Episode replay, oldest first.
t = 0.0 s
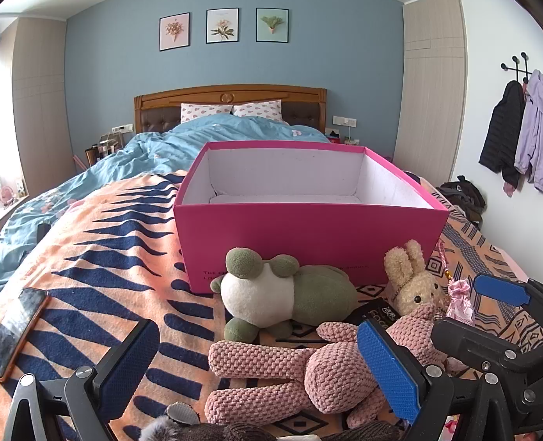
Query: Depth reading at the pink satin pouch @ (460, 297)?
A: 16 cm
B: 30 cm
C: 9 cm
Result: A: 16 cm
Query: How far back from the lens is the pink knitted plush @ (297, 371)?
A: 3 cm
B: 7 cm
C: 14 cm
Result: C: 14 cm
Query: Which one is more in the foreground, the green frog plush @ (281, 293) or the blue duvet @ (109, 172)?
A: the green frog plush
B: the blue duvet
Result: A: the green frog plush
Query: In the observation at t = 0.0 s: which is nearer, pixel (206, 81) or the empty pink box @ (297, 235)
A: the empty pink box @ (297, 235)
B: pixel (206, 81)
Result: A: the empty pink box @ (297, 235)
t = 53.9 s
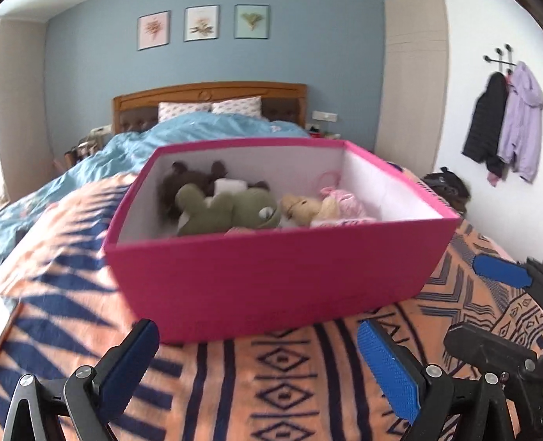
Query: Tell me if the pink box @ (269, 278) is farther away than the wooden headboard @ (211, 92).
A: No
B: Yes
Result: A: No
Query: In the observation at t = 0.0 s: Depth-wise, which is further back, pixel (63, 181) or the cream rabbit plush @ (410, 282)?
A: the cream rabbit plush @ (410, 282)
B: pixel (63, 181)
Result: B: pixel (63, 181)
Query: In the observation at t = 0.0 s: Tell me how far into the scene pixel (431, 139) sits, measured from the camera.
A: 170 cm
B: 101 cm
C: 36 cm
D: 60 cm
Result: A: 170 cm
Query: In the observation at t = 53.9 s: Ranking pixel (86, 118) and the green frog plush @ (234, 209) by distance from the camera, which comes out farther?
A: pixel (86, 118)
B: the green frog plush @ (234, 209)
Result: A: pixel (86, 118)
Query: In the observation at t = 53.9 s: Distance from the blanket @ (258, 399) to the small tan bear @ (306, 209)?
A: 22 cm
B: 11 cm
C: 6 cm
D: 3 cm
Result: A: 22 cm
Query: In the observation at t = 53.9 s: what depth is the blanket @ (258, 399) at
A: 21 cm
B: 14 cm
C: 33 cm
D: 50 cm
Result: B: 14 cm
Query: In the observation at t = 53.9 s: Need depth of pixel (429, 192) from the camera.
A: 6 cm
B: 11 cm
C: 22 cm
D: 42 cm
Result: C: 22 cm
